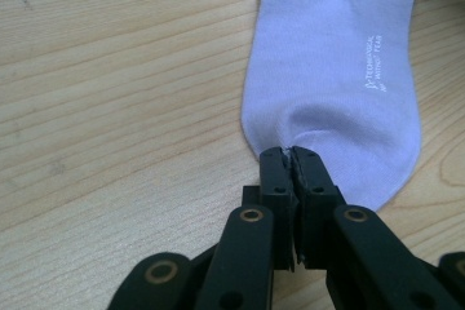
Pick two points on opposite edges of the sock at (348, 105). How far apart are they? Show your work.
Real span ~ 8.3 cm
Opposite edges: (243, 105), (416, 105)
Apparent span = 416 - 243 = 173 px
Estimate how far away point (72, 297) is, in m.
0.093
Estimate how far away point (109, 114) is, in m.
0.122
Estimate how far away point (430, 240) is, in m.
0.112
